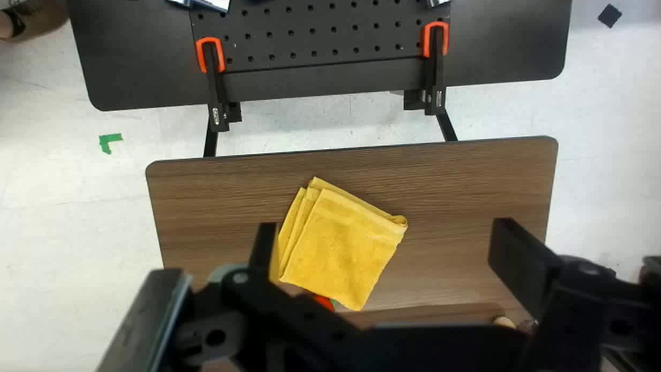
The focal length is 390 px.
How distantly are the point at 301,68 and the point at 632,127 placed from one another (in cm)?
134.2

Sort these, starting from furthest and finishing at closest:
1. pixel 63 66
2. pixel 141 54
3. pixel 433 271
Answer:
pixel 63 66 → pixel 433 271 → pixel 141 54

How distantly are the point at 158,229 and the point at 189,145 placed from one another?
75.7 centimetres

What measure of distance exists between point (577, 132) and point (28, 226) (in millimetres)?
1919

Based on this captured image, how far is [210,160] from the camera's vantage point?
575mm

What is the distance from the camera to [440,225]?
2.023 ft

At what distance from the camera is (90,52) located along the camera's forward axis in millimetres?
466

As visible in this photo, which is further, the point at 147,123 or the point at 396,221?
the point at 147,123

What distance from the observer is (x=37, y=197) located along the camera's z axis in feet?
4.39

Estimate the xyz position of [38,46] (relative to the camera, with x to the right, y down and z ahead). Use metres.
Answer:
(-0.871, -0.416, 1.177)

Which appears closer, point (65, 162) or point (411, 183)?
point (411, 183)

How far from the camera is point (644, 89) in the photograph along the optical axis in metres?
1.28

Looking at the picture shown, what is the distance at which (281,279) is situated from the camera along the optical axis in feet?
2.09

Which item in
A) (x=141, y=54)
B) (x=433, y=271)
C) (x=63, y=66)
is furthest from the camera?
(x=63, y=66)

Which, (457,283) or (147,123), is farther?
(147,123)

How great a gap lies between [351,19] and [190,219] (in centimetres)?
37.5

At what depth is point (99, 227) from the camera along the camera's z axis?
1393 mm

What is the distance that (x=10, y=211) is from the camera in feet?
4.44

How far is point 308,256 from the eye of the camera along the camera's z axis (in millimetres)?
624

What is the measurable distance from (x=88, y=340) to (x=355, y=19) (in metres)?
1.65

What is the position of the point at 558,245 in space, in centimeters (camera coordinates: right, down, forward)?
(84.2, 21.8, 144.5)

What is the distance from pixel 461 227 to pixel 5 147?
1.43 meters

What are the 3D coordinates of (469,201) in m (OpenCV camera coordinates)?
(0.213, 0.024, 0.602)
